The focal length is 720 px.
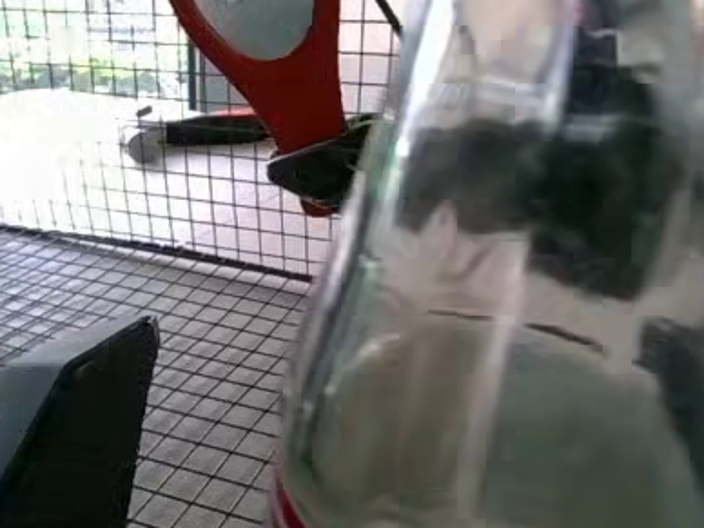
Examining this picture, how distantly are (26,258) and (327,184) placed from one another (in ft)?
0.796

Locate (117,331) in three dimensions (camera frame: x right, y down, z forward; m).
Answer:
(-0.029, 0.008, 0.087)

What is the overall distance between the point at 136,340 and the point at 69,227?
1.140ft

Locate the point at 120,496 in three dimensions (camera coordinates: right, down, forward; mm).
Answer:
(-27, 27, 82)

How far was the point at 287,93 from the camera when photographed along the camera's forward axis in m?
0.196

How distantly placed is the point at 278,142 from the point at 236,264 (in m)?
0.183

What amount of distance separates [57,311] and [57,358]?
269 mm

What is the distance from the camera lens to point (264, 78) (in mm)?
194

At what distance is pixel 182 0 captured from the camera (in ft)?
0.612

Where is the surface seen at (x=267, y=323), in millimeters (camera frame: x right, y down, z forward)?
(-38, 27, 322)

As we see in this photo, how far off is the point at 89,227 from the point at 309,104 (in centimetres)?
25.6

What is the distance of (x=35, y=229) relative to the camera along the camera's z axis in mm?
410

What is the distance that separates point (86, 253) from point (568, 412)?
361mm

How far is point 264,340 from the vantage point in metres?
0.308

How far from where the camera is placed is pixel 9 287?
0.345 metres

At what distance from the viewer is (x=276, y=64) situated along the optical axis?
19.2 centimetres

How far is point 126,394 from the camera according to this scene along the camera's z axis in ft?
0.278

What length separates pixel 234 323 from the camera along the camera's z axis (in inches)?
12.64
